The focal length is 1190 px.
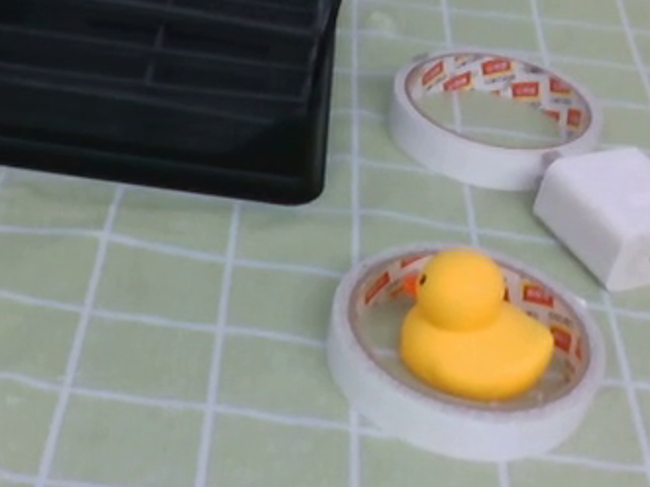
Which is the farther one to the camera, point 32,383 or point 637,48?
point 637,48

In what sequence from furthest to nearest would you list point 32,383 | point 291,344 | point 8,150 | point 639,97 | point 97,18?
1. point 639,97
2. point 97,18
3. point 8,150
4. point 291,344
5. point 32,383

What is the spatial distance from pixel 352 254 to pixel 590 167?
0.336 ft

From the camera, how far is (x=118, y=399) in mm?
392

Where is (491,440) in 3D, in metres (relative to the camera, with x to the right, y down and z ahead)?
(0.054, 0.065, 0.395)

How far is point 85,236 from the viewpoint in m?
0.46

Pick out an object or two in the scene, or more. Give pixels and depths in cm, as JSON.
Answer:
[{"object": "rack", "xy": [69, 26], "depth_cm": 52.4}, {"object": "tape roll", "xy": [491, 112], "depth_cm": 57.8}, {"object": "white charger", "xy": [625, 216], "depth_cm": 47.2}, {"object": "yellow duck", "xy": [472, 328], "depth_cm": 41.2}]

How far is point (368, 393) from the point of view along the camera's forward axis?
15.85 inches

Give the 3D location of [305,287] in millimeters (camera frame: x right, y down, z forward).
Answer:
(-7, 17, 455)

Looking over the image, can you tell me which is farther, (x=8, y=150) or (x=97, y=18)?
(x=97, y=18)

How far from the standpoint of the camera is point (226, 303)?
440 millimetres

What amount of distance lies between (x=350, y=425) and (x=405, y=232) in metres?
0.12

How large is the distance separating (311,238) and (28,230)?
0.368 ft

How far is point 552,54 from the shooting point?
0.63 m

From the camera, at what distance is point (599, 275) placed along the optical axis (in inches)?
18.88

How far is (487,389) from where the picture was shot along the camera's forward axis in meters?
0.41

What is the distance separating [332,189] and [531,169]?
0.09m

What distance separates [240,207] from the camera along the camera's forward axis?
48.9cm
